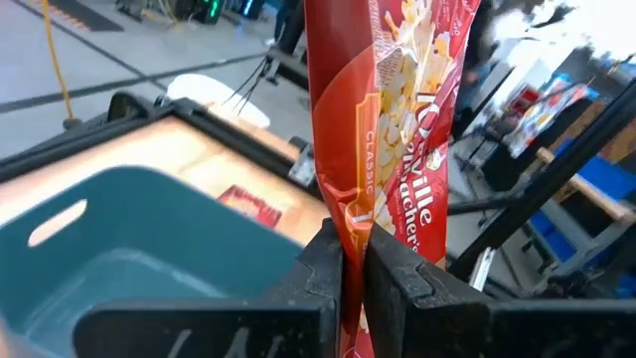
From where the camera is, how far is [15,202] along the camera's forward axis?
371 mm

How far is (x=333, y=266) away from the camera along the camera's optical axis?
0.237 feet

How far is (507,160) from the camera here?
436.9 cm

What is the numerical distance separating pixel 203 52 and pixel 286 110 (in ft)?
4.112

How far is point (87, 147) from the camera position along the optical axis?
489 mm

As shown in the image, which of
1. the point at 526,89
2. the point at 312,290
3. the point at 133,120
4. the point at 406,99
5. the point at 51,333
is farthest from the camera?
the point at 526,89

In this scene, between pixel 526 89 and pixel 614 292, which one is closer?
pixel 614 292

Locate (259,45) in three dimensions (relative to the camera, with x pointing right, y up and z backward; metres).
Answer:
(-0.949, 2.141, -5.021)

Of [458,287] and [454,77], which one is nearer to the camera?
[458,287]

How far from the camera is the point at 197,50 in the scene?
3631 millimetres

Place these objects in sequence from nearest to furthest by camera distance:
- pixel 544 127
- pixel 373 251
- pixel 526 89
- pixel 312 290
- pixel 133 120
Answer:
pixel 312 290
pixel 373 251
pixel 133 120
pixel 544 127
pixel 526 89

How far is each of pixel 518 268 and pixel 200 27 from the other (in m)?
4.859

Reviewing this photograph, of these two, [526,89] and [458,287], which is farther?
[526,89]

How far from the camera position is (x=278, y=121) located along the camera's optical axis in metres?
3.081

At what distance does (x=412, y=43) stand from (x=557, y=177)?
0.640m

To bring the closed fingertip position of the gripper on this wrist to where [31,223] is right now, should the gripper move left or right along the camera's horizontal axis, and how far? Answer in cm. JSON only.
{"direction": "left", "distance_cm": 24.1}

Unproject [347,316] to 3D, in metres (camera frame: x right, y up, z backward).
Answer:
(0.007, -0.036, -0.086)

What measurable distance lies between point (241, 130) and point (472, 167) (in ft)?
16.835

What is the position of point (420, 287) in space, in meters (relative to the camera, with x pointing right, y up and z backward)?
(0.019, -0.020, -0.062)

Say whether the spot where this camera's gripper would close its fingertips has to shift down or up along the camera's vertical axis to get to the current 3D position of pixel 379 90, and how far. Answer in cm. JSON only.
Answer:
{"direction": "up", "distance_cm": 4.3}

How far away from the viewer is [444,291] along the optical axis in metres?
0.060

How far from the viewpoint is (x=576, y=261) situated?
7.625ft

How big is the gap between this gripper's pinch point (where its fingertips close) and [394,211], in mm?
22

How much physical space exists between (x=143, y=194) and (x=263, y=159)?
35.7 cm

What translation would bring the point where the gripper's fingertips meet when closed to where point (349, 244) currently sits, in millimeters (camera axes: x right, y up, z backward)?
(-3, 3, 26)

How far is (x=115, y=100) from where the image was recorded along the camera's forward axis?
605 mm

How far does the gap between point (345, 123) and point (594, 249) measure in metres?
2.971
